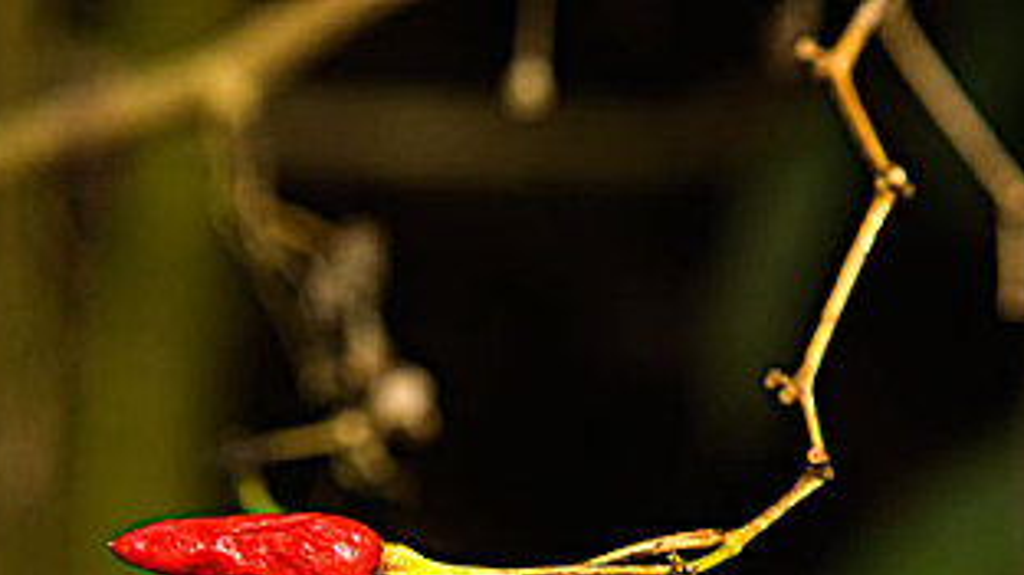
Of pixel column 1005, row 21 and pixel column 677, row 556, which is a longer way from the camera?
Pixel column 1005, row 21 lies farther out.
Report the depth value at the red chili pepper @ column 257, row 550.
Close to 252 millimeters.
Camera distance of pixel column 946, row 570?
I'd say 473 millimeters.
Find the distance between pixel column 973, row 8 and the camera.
Approximately 485 millimeters.
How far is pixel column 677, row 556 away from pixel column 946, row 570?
About 239 millimeters.
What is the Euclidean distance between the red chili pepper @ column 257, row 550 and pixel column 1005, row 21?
Looks like 271 millimeters.
